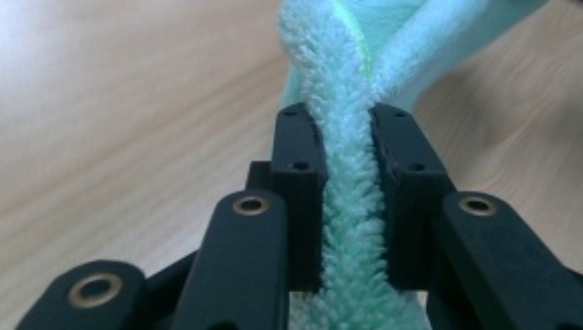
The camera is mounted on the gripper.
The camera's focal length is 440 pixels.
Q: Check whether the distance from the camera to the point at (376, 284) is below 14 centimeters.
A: Yep.
